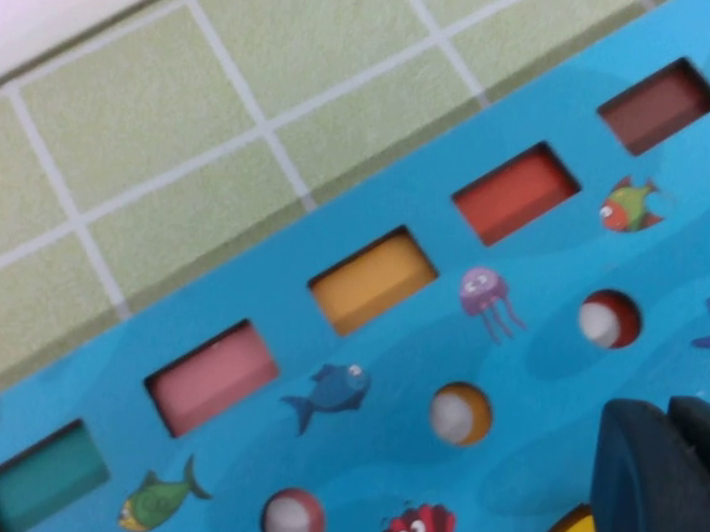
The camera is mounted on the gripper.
Question: Can you see the board?
Answer: yes

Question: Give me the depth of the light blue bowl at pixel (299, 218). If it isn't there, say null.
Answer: null

